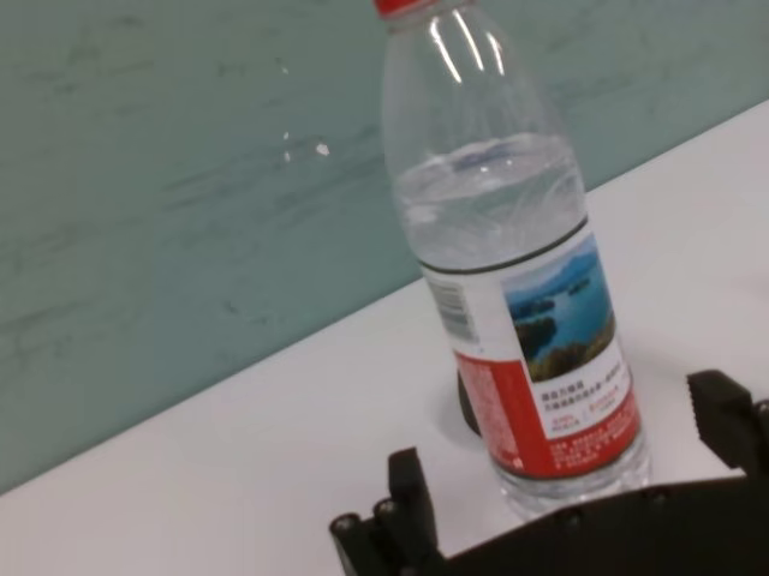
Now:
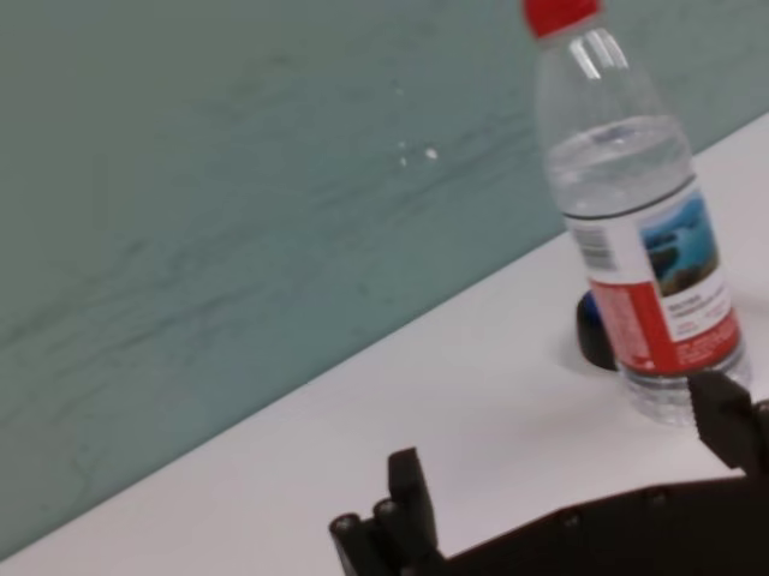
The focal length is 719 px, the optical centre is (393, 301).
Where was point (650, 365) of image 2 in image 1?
[519, 464]
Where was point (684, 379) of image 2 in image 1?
[562, 485]
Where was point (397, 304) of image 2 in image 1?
[271, 325]
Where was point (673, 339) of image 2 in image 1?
[546, 435]
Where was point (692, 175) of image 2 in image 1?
[583, 220]
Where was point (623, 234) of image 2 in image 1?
[484, 297]
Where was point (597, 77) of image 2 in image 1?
[457, 78]
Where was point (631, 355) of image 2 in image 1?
[497, 447]
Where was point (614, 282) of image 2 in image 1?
[475, 356]
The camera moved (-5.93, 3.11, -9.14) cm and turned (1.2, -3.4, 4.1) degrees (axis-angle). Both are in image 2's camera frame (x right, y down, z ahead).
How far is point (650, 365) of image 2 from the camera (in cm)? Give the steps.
Same point in image 1: (519, 464)
Lens distortion: small
Corrected for the turn = (519, 464) rotated by (-1.2, 3.4, -4.1) degrees = (576, 471)
Parallax in y = 471 − 365 = 106 px
Pixels from centre = 471 − 301 = 170 px
Depth = (focal length × move down − pixels from centre × move ahead) / parallax = (719 × 3.11 − 170 × (-9.14)) / 106 = (2236.09 − (-1553.8)) / 106 = 3789.89 / 106 = 35.8 cm
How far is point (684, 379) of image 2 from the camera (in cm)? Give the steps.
Same point in image 1: (562, 485)
Lens distortion: small
Corrected for the turn = (562, 485) rotated by (-1.2, 3.4, -4.1) degrees = (622, 490)
Parallax in y = 490 − 379 = 111 px
Pixels from centre = 490 − 301 = 189 px
Depth = (focal length × move down − pixels from centre × move ahead) / parallax = (719 × 3.11 − 189 × (-9.14)) / 111 = (2236.09 − (-1727.46)) / 111 = 3963.55 / 111 = 35.7 cm
